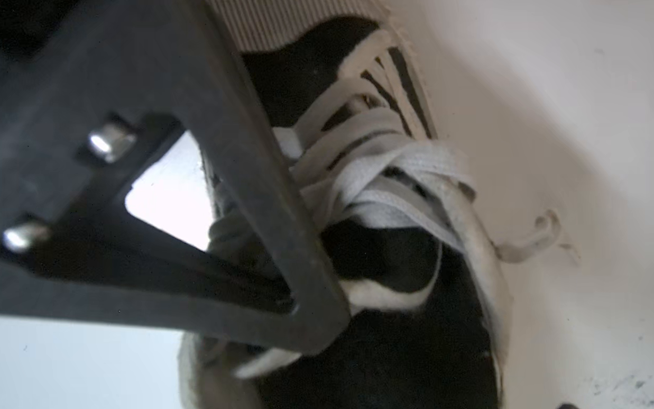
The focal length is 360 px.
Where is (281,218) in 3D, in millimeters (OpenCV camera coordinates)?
(-9, 3, 77)

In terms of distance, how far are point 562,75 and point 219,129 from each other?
0.168 metres

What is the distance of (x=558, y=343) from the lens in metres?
0.168

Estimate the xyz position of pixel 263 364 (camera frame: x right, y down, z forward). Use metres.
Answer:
(-0.017, 0.041, 0.098)

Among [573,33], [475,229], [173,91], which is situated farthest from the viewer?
[573,33]

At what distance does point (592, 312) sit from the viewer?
0.540ft

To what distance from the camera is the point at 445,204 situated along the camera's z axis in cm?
9.3

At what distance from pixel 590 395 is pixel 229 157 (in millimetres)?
214

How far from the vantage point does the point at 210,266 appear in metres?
0.092

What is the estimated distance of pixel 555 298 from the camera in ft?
0.547

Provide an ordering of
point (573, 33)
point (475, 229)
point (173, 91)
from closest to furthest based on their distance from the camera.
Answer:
point (173, 91)
point (475, 229)
point (573, 33)

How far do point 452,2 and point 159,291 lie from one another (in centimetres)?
16.5

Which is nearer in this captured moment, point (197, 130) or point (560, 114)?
point (197, 130)

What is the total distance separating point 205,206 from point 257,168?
0.421 ft

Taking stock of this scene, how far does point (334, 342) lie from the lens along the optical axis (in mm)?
100

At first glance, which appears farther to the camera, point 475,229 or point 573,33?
point 573,33

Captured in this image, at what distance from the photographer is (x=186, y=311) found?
0.081 meters

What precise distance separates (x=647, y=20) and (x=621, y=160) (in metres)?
0.062

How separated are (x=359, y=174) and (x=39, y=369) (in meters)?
0.218

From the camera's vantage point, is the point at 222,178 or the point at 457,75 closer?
the point at 222,178

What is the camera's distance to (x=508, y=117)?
6.50 inches

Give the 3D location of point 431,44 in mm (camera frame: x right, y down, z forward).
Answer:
(50, -70, 168)

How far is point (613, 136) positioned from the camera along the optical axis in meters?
0.158
